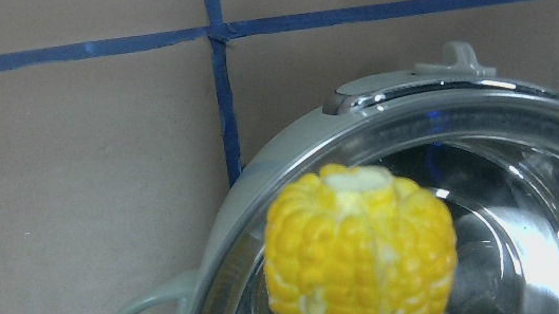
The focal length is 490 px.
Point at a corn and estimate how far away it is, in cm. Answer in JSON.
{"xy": [360, 241], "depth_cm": 12.2}
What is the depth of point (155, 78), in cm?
30.8
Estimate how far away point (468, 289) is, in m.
0.304
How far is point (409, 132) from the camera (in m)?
0.193
